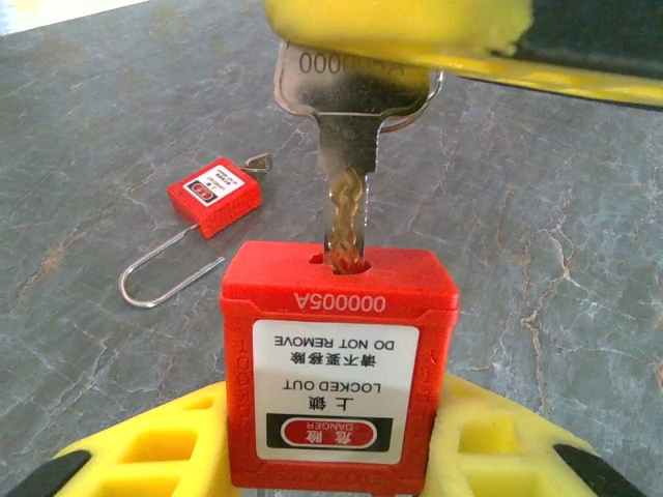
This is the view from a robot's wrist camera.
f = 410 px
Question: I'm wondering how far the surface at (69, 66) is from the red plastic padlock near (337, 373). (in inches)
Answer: 17.9 in

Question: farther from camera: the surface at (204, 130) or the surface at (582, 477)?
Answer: the surface at (204, 130)

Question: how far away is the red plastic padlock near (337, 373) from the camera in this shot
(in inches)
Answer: 2.7 in

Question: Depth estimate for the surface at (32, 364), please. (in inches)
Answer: 7.9 in

